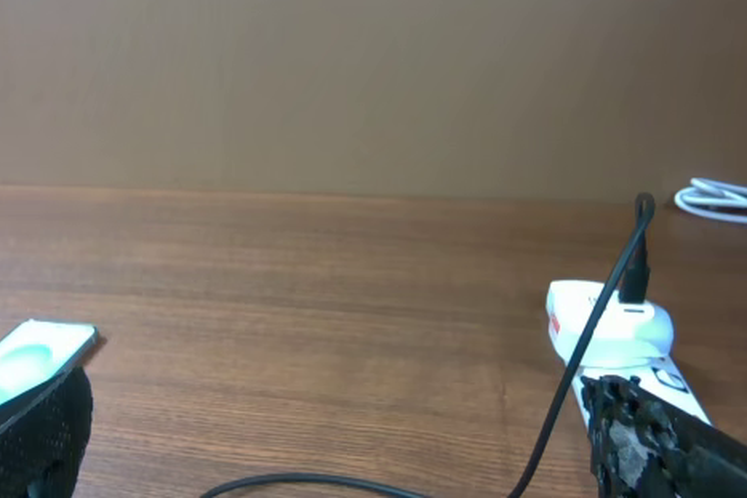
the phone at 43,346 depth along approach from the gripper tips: 23 cm
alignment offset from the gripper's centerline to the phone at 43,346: left: 22 cm and down: 18 cm
